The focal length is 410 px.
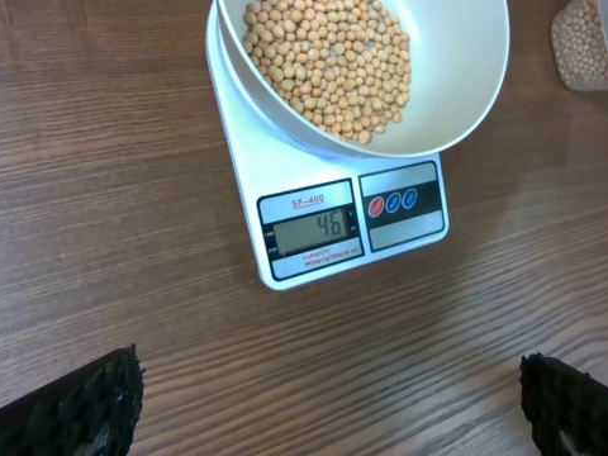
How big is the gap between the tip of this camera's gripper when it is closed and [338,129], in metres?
0.178

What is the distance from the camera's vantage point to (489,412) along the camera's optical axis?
1.075ft

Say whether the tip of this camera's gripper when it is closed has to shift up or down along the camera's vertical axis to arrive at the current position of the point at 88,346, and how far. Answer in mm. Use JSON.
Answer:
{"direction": "down", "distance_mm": 33}

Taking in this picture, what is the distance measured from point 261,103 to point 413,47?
0.446 feet

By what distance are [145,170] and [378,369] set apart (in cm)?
20.9

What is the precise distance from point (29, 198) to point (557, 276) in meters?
0.410

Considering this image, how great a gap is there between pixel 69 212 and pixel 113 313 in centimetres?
6.3

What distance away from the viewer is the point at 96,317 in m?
0.246

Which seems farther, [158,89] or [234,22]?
[158,89]

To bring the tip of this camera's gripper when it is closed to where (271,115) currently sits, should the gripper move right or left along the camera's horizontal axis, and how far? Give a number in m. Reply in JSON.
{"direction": "left", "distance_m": 0.024}

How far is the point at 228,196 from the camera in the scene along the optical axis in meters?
0.273

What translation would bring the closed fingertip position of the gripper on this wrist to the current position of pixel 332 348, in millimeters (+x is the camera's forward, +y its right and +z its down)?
(194, 12, 51)

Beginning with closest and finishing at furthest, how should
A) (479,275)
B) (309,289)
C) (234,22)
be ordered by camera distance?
(234,22) < (309,289) < (479,275)

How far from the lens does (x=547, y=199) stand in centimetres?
36.2

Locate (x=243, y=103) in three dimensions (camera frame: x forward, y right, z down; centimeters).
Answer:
(25.5, -3.6, -7.6)

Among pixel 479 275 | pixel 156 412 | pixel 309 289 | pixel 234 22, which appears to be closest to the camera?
pixel 234 22

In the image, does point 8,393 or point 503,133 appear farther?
point 503,133

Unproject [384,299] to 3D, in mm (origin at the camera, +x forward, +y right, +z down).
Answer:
(304, 60, 54)

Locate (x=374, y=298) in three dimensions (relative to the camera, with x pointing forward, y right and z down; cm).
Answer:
(30.1, 5.2, 5.2)

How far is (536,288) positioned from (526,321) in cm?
3.2

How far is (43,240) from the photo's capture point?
0.790 ft

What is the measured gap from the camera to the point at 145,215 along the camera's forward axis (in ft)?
0.844

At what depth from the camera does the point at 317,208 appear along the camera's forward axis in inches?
10.61

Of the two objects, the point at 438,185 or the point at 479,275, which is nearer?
the point at 438,185

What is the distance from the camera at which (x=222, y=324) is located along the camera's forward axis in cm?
26.7

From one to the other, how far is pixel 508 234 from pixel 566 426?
0.971 feet

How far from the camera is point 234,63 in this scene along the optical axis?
0.195 m
